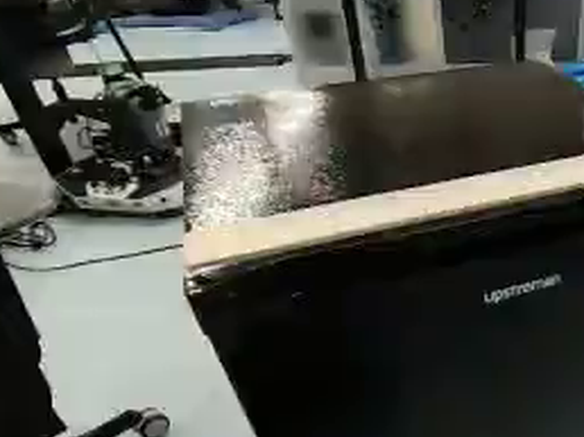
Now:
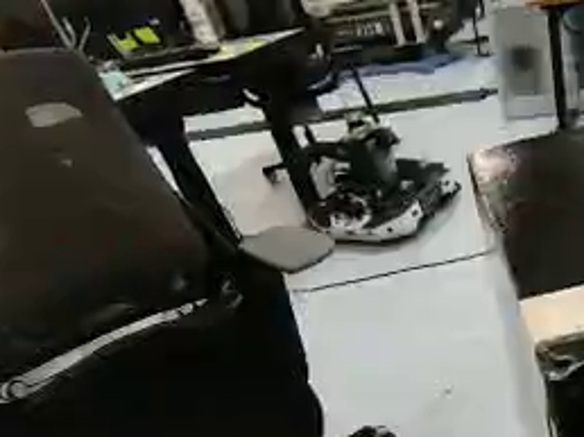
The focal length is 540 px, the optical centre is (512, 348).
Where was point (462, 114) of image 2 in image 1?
[256, 78]
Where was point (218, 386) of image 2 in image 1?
out of view
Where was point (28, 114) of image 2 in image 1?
out of view
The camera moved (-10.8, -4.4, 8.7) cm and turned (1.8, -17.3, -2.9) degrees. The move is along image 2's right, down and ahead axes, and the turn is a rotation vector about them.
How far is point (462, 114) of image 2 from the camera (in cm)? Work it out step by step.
Same point in image 1: (256, 78)
Lens distortion: small
Corrected for the turn = (256, 78) rotated by (-1.8, 17.3, 2.9) degrees = (449, 113)
Disparity in x = 449 - 462 = -13 px
Pixels from centre = 449 - 512 = -63 px
Depth = (focal length × move right - pixels from centre × move ahead) / disparity = (540 × (-10.8) - (-63) × 8.7) / (-13) = (-5832 - (-548.1)) / (-13) = -5283.9 / (-13) = 406.5 cm
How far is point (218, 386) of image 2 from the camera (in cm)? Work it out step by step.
Same point in image 1: out of view, so can't triangulate
Estimated depth ≈ 84.4 cm
